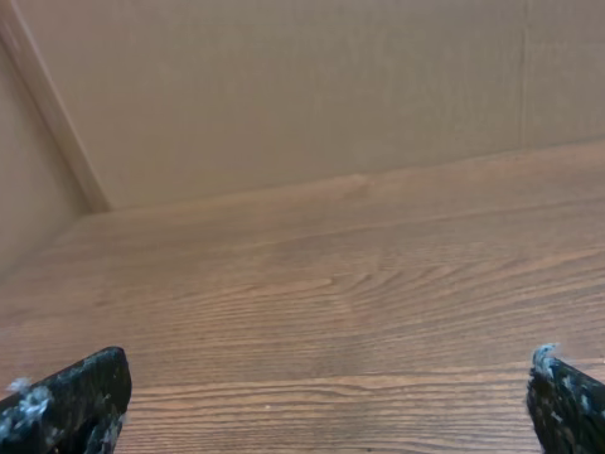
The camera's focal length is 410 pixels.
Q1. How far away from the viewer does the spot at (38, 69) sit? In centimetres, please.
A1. About 61.9 centimetres from the camera.

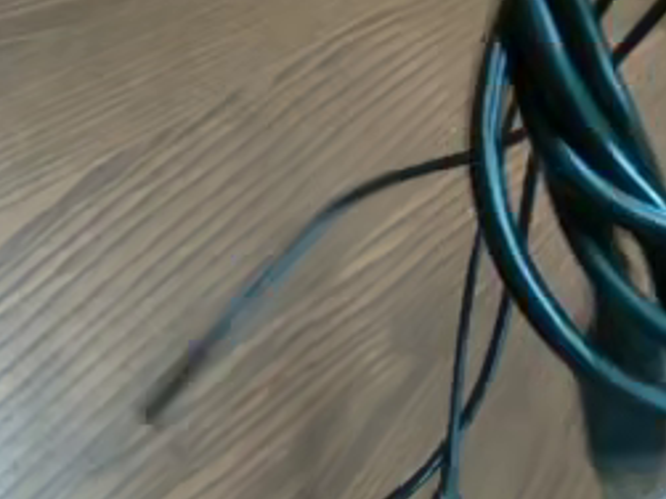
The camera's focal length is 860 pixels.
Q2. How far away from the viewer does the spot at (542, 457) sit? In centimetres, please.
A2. About 50.2 centimetres from the camera.

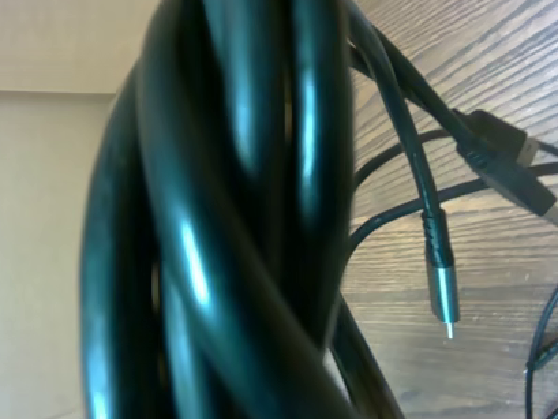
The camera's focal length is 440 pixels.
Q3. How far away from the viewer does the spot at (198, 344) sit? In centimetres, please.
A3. About 6.2 centimetres from the camera.

